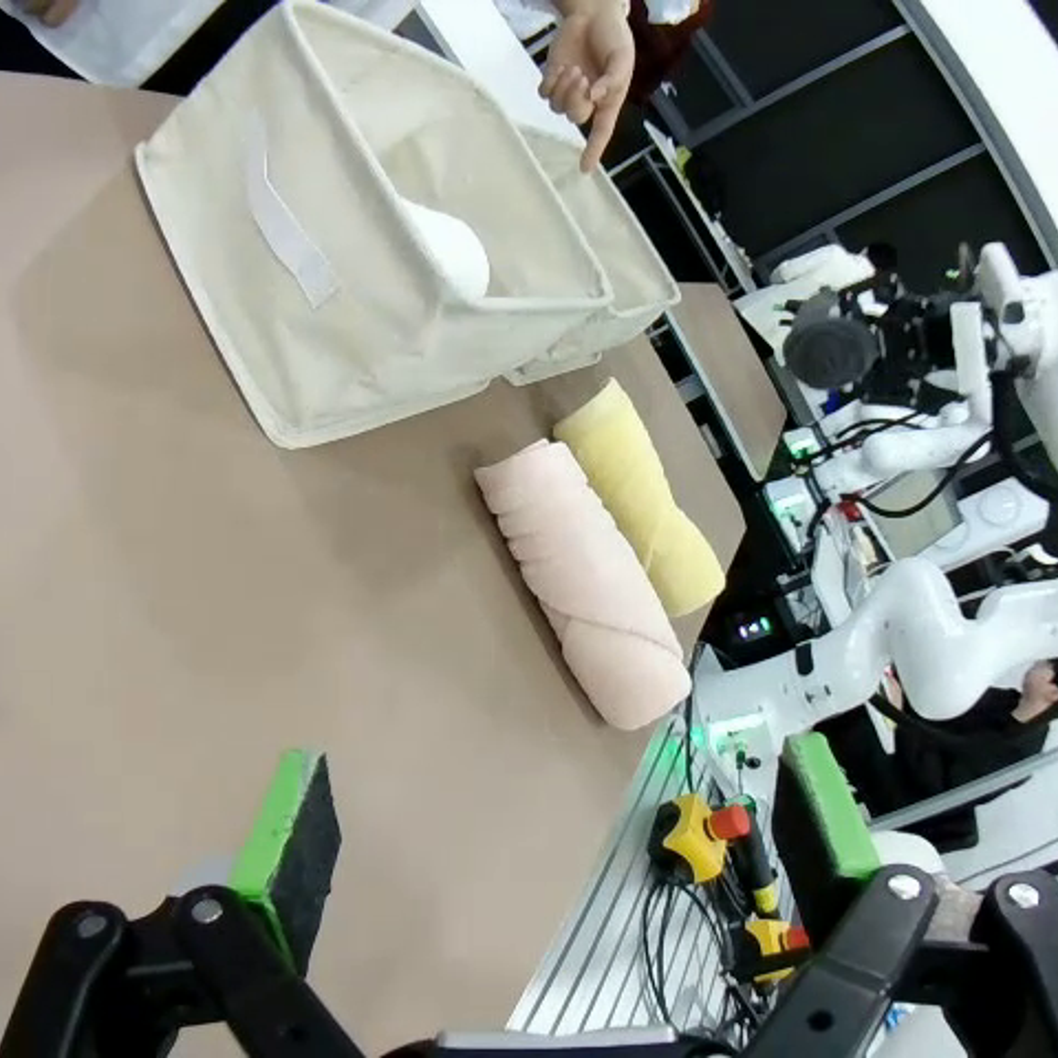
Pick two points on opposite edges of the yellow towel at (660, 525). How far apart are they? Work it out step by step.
Actual span: about 20.9 cm
Endpoints: (585, 406), (708, 600)
Apparent span = sqrt((708 - 585)^2 + (600 - 406)^2) = 230 px
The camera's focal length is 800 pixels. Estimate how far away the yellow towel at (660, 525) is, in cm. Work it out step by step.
Distance = focal length * actual span / apparent span = 800 * 20.9 / 230 = 72.7 cm
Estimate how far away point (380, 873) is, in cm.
34.6
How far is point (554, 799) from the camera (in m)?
0.487
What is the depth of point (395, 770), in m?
0.385
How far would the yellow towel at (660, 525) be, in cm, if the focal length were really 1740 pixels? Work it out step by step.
Distance = focal length * actual span / apparent span = 1740 * 20.9 / 230 = 158.1 cm
